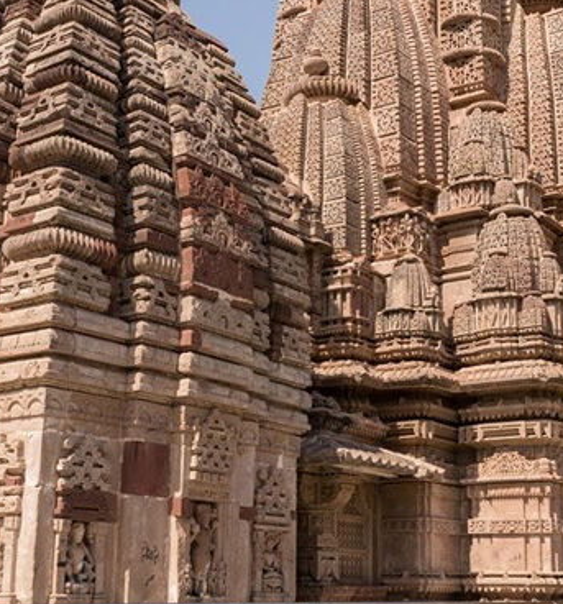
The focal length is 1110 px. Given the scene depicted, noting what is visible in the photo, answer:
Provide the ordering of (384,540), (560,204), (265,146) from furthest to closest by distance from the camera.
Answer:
(560,204) > (384,540) > (265,146)

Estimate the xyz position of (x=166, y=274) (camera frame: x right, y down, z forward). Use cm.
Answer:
(-101, -24, 972)

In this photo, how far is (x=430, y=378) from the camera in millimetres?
14408

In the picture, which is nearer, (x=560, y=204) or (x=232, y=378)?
(x=232, y=378)

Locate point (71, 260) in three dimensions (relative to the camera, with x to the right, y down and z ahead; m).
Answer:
(-1.72, -0.34, 9.11)

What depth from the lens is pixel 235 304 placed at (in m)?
10.3

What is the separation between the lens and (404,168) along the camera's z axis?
1706 centimetres

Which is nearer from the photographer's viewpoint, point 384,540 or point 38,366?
point 38,366

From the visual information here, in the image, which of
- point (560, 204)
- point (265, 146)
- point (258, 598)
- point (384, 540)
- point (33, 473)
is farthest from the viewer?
point (560, 204)

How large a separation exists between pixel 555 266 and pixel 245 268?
250 inches

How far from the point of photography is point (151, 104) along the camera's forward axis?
1033 cm

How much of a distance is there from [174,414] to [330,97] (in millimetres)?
8985

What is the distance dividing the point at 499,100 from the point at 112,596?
12739 millimetres

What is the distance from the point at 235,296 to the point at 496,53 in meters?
10.5

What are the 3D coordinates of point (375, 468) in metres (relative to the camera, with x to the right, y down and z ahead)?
(1.04, 1.85, 12.44)

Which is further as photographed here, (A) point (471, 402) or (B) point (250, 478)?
(A) point (471, 402)

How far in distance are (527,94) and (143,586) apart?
12776mm

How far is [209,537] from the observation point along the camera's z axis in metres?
9.58

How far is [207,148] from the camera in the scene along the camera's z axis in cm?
1055

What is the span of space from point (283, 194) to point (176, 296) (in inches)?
103

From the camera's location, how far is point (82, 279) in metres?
9.11

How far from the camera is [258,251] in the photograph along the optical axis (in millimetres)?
11014

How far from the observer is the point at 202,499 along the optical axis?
9541mm
